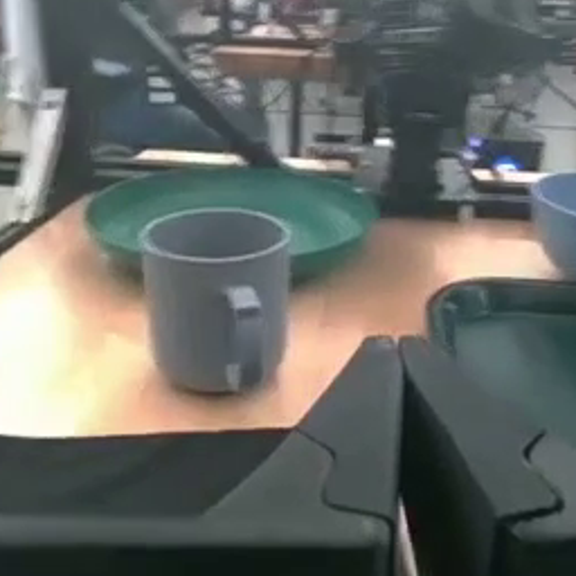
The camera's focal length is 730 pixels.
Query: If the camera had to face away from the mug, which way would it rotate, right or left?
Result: right
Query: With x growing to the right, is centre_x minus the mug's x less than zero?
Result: no
